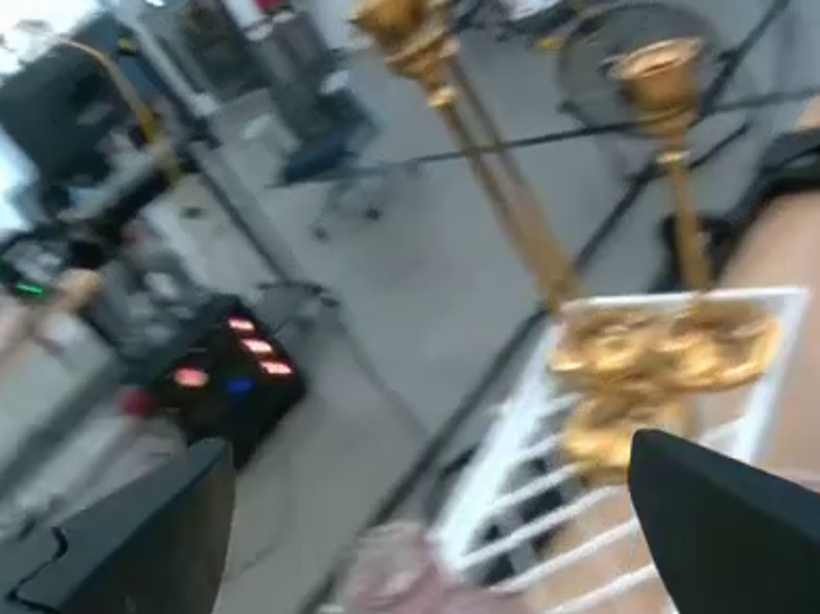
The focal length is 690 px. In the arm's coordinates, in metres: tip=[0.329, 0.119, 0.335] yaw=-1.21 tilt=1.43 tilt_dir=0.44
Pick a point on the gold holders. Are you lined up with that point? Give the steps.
Gold holders: pixel (646, 352)
Going straight down, the gripper lands: below the image
Offset right in the image ≈ 0.067 m
Offset up in the image ≈ 0.231 m
Image right, in the arm's axes = (cos(yaw), sin(yaw)) = (cos(-1.21), sin(-1.21)) = (0.353, -0.936)
Image up, in the arm's axes = (-sin(yaw), cos(yaw)) = (0.936, 0.353)
Move = offset right × image right + offset up × image up = 0.067 × (0.353, -0.936) + 0.231 × (0.936, 0.353) = (0.240, 0.019) m
Target = tip + move = (0.329, 0.119) + (0.240, 0.019) = (0.569, 0.138) m
Distance to move = √(0.240² + 0.019²) = 0.241 m
Lined up (within 0.02 m)? 0.241 ≥ 0.02, so no
